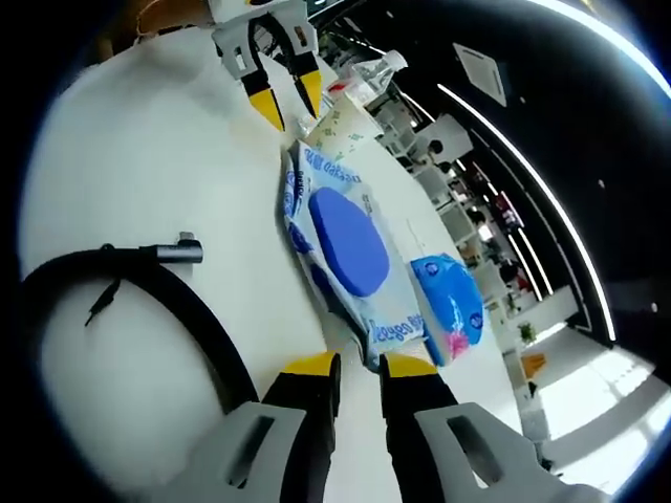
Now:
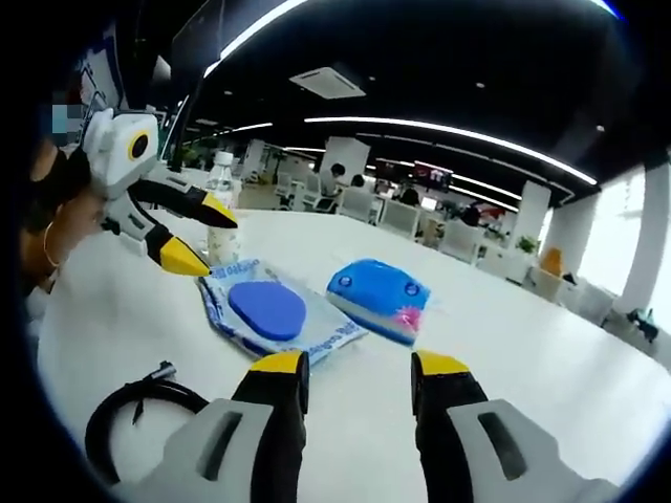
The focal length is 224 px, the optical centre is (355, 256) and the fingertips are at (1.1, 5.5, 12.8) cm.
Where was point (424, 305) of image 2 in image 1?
[476, 342]
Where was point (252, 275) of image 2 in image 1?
[346, 189]
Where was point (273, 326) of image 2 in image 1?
[349, 269]
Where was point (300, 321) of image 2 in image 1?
[378, 281]
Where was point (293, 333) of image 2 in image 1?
[366, 291]
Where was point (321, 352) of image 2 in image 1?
[393, 339]
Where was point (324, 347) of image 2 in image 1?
[395, 334]
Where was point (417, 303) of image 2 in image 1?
[472, 336]
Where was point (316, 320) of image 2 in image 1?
[390, 291]
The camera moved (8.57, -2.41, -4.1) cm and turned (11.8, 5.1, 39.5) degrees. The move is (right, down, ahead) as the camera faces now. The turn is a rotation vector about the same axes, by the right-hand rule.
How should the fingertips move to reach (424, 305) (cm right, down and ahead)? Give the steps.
Match in image 1: (476, 342)
Lens distortion: too large to triangulate
Depth by eye: about 27.5 cm
Right of the camera: about 8.9 cm
Down from the camera: about 6.3 cm
From the fingertips = (right, down, depth) - fingertips = (8.9, 6.3, 27.5) - (1.1, 5.5, 12.8) = (7.8, 0.8, 14.7) cm
Between the fingers? no
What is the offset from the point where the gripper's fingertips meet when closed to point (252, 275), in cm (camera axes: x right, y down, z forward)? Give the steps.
Match in image 1: (346, 189)
Lens distortion: too large to triangulate
Depth by eye: about 28.6 cm
Right of the camera: about -14.4 cm
Down from the camera: about 2.6 cm
From the fingertips = (right, down, depth) - fingertips = (-14.4, 2.6, 28.6) - (1.1, 5.5, 12.8) = (-15.5, -2.9, 15.8) cm
Between the fingers? no
